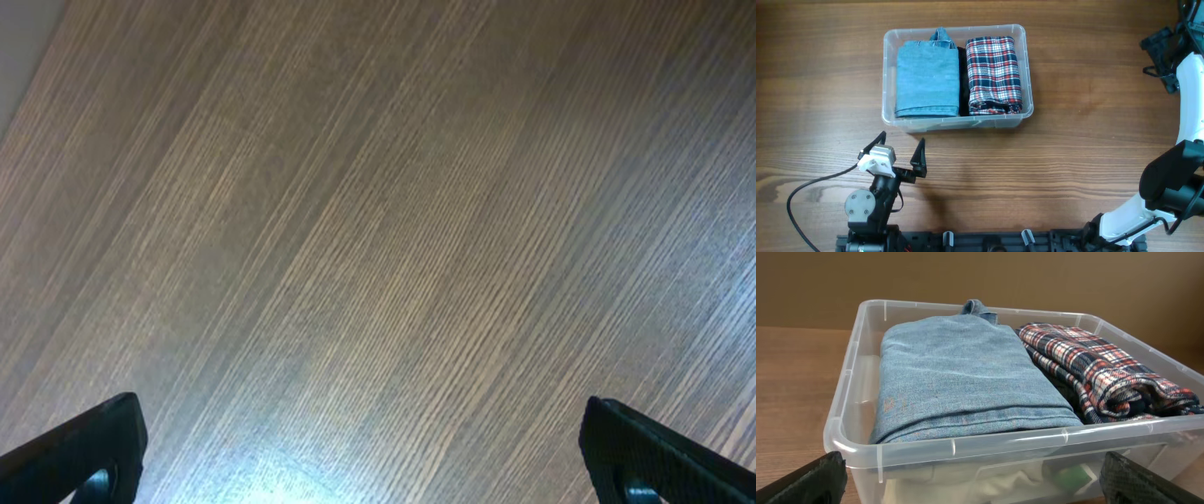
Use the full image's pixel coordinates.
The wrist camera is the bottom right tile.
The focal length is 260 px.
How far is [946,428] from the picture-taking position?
19.8 cm

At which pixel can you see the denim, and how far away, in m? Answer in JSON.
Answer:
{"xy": [958, 375], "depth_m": 0.250}

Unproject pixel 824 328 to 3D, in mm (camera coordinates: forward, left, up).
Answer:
(565, 341, 108)

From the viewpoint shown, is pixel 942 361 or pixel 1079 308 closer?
pixel 942 361

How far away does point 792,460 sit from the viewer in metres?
0.285

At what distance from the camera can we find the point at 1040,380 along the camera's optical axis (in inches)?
10.51

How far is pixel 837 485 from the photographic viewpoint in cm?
9.0

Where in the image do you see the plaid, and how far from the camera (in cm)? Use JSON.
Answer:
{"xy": [1105, 375], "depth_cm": 25.5}

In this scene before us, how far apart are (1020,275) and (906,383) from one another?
18.20 inches

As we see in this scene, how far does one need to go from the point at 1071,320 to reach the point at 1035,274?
0.205 metres

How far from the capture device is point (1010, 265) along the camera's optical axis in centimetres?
57.8

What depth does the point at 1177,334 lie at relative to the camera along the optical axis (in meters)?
0.827

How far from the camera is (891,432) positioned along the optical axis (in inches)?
7.81

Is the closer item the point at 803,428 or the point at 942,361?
the point at 942,361

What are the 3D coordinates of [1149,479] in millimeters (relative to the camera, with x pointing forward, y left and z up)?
(73, -46, -28)

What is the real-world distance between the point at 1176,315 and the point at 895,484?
915 millimetres

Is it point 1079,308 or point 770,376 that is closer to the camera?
point 770,376

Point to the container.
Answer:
(854, 427)

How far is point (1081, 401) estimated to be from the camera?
272 mm
